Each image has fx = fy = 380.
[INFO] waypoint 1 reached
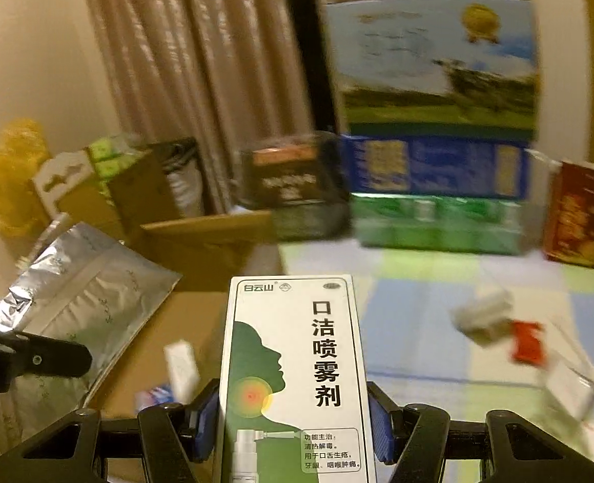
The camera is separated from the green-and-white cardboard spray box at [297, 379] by 13 centimeters.
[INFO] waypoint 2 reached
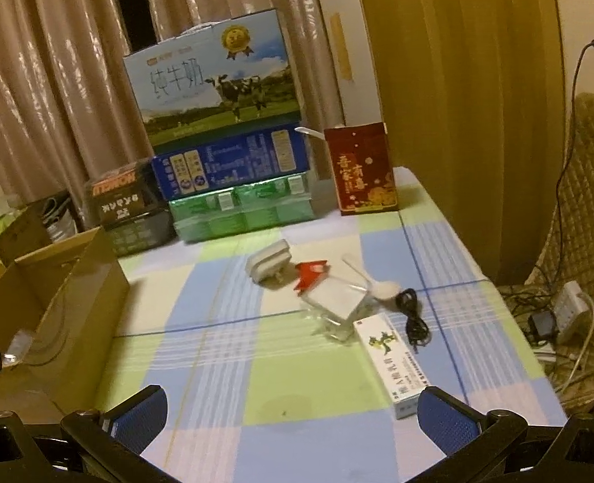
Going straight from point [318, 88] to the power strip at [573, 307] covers 132 centimeters.
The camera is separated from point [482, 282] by 47 centimeters.
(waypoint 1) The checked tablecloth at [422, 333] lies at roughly 45 centimeters from the camera.
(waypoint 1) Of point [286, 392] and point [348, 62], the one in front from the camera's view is point [286, 392].
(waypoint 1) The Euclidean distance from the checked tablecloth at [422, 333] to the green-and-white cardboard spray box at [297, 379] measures 37 centimeters.
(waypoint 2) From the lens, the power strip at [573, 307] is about 62 centimeters away.
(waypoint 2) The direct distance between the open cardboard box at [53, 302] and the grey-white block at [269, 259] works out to 30 centimeters.
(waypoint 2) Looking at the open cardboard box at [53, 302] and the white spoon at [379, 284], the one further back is the white spoon.
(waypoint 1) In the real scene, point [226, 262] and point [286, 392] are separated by 45 centimeters, point to point.
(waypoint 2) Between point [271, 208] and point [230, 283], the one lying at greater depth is point [271, 208].
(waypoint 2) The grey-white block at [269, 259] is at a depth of 54 centimeters.
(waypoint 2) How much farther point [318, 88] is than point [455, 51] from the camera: 84 centimeters.
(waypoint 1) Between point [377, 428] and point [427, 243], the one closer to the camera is point [377, 428].
